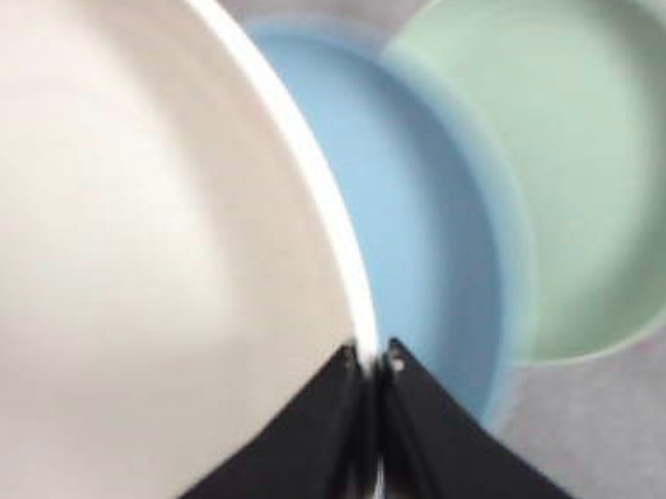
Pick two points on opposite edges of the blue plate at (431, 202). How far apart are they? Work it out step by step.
Actual span ≈ 14.1 cm
Edges: (342, 23), (502, 390)
Apparent span = √((502 - 342)² + (390 - 23)²) = 400 px
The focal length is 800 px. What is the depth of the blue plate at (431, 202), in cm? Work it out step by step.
Depth = focal length × actual span / apparent span = 800 × 14.1 / 400 = 28.2 cm
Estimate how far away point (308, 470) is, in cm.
8.8
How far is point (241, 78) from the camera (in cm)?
13.2
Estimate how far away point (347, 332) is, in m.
0.133
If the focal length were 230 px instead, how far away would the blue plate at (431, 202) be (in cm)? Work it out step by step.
Depth = focal length × actual span / apparent span = 230 × 14.1 / 400 = 8.1 cm
